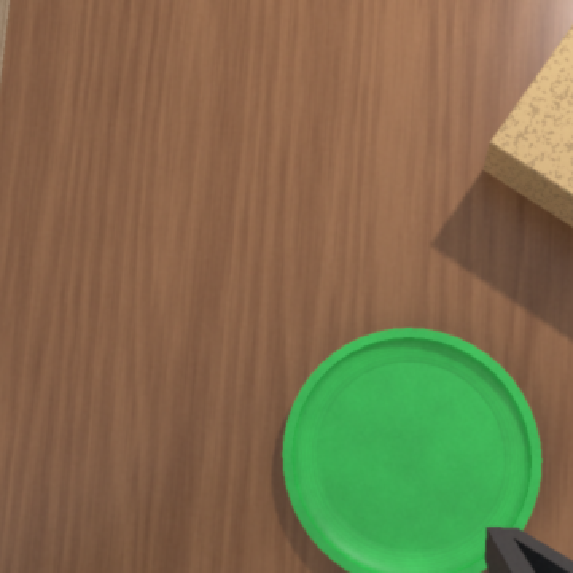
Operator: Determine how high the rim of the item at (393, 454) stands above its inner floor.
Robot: around 0.3 in
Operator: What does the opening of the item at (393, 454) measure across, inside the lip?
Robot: around 4.8 in
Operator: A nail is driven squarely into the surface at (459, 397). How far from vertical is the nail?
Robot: around 0 degrees
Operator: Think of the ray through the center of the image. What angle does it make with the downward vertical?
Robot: around 13 degrees
